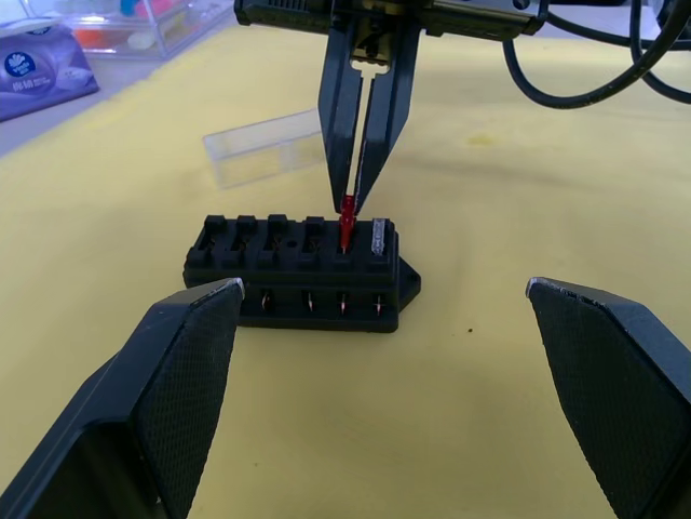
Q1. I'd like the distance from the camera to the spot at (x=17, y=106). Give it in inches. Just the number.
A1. 16

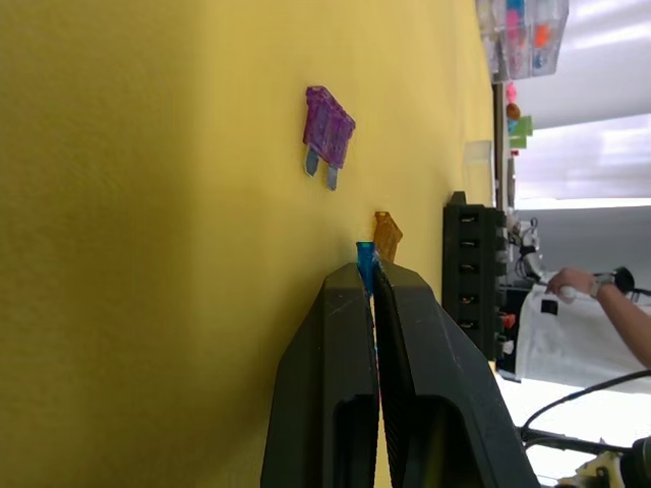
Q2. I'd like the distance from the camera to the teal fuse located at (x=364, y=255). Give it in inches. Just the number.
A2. 4

